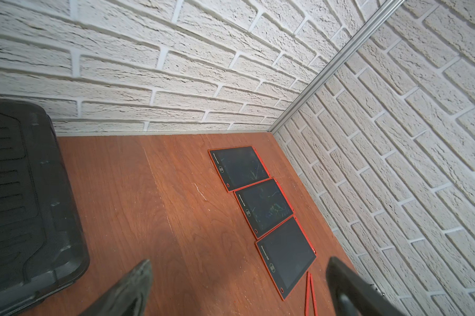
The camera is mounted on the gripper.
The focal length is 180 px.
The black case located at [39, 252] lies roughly 27.1 centimetres from the fingertips.
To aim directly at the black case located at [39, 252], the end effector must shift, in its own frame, down.
